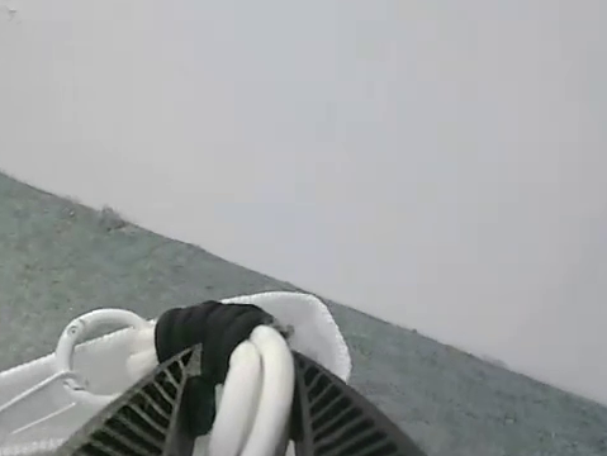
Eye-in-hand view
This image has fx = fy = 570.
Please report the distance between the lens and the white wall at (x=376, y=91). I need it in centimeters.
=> 44 cm.
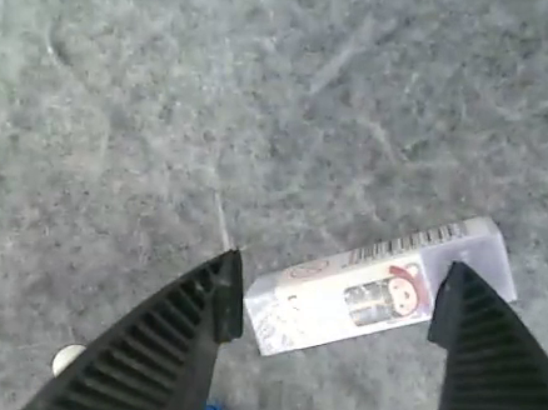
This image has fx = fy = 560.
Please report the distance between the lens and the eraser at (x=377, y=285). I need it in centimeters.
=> 13 cm.
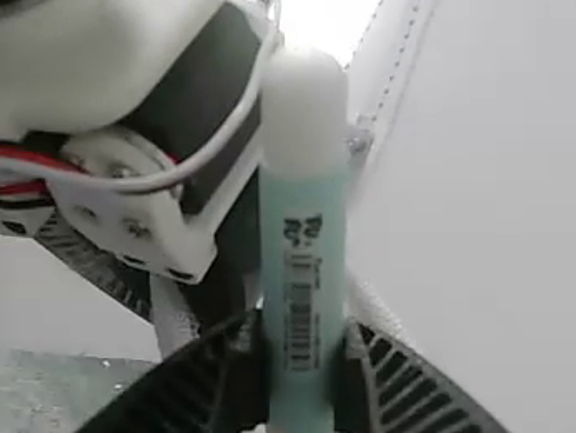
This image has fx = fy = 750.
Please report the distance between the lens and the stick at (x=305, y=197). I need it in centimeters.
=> 11 cm.
